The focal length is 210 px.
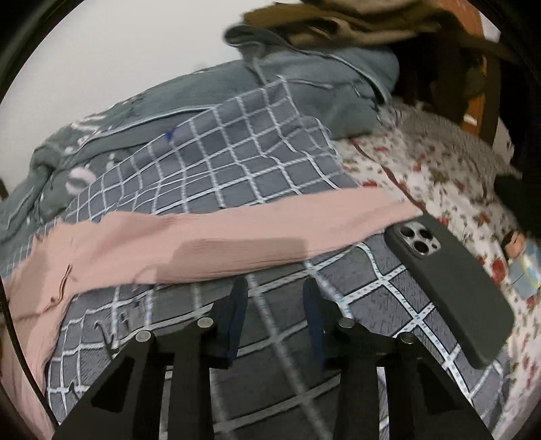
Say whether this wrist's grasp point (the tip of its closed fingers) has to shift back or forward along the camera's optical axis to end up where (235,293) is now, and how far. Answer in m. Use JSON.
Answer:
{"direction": "back", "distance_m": 0.031}

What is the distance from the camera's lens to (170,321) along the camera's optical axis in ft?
0.404

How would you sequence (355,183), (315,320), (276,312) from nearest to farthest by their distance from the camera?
(315,320)
(276,312)
(355,183)

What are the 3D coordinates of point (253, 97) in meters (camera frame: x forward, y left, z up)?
(0.288, 0.034, 0.217)

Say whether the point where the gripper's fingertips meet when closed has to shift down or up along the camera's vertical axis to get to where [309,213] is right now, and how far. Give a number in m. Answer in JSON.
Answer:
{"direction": "up", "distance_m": 0.053}

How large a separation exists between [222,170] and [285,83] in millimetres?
187

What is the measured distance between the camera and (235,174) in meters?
0.270

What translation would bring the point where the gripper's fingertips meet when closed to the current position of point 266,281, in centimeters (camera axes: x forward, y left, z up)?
(1.4, 0.6, 0.1)

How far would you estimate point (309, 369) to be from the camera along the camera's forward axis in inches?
3.51

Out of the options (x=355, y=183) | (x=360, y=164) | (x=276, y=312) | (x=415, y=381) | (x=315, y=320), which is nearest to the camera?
(x=415, y=381)

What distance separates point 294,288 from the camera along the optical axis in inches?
5.27

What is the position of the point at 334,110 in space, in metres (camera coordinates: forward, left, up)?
(0.309, -0.104, 0.208)

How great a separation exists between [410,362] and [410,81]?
2.027 feet

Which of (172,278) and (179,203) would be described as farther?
(179,203)

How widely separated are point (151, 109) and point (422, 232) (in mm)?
475

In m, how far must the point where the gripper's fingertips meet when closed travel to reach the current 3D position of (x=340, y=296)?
0.041

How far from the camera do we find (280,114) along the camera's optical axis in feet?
0.997

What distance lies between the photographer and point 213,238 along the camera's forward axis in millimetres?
182

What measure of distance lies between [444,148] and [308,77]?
0.933 ft

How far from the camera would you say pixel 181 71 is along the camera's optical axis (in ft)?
1.635

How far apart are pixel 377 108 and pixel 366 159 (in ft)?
0.542

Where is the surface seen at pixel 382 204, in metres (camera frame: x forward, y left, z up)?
(0.189, -0.108, 0.026)

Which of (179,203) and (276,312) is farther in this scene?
(179,203)

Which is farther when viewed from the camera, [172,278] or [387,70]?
[387,70]

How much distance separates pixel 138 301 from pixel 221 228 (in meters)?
0.101

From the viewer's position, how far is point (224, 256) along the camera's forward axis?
165 millimetres

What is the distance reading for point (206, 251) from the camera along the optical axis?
17.0 cm
